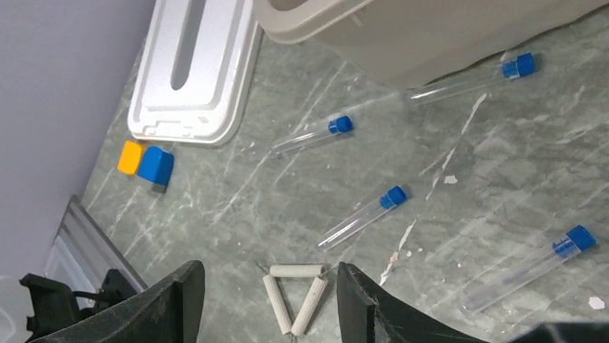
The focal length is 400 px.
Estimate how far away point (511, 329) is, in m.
0.246
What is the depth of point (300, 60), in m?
0.391
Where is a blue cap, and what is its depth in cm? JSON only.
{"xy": [340, 125], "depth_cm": 33.9}
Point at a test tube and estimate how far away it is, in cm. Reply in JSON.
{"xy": [561, 250], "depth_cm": 23.0}
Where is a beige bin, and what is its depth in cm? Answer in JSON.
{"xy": [410, 41], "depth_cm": 23.4}
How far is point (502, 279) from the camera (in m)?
0.254
